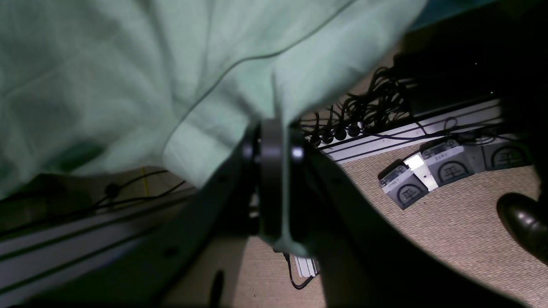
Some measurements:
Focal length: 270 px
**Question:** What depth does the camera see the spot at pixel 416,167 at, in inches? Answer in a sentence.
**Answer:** Seen from the camera, the spot at pixel 416,167 lies at a depth of 29.8 inches.

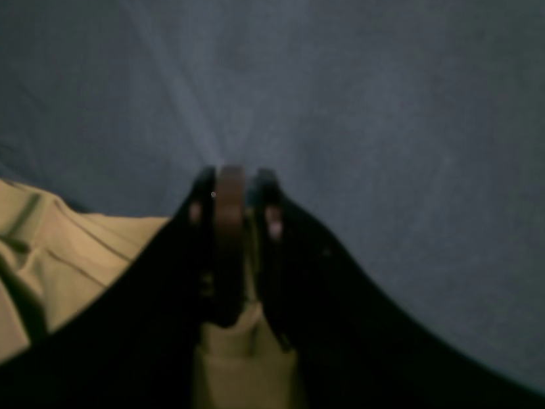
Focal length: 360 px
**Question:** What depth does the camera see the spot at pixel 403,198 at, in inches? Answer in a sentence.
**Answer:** Seen from the camera, the spot at pixel 403,198 lies at a depth of 4.1 inches.

